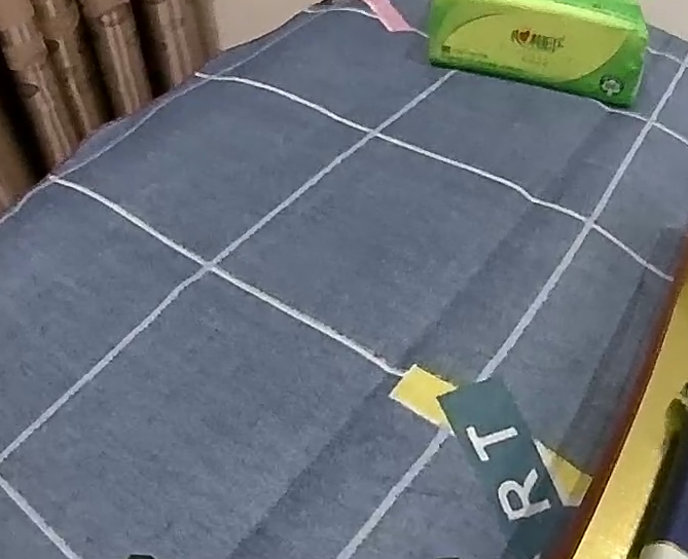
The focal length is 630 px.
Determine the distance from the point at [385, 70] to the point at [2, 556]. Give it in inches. 13.5
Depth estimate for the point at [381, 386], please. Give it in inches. 9.1
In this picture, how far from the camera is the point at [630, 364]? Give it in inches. 9.3
